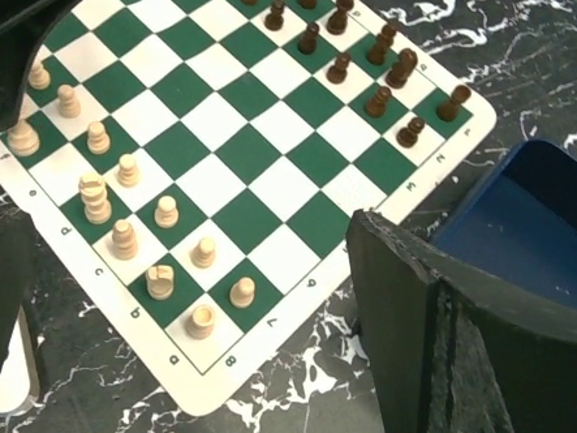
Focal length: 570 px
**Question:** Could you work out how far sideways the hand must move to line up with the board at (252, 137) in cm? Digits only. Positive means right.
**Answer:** +3.7

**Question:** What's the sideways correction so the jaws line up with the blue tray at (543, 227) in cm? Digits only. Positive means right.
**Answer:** +24.9

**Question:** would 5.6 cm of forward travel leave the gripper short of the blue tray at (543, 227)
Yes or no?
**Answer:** yes

